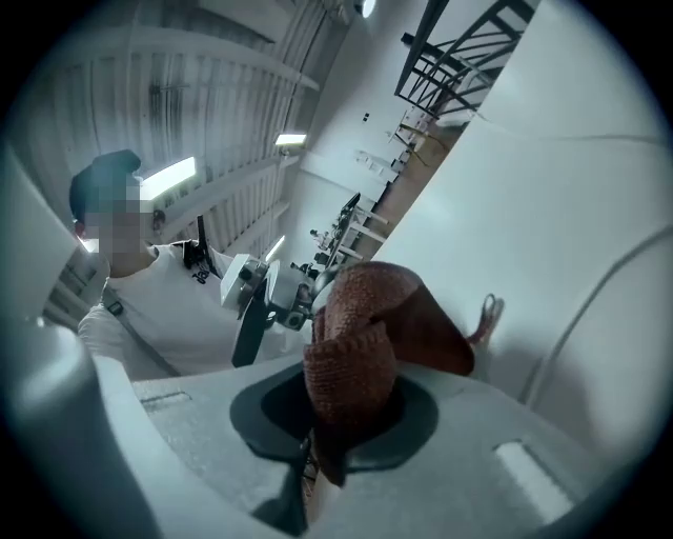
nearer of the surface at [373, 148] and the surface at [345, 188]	The surface at [373, 148].
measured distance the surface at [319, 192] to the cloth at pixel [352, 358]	5.03 metres.
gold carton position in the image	Not in this picture.
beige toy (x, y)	Beige toy not found.
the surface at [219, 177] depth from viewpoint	2.00 metres.
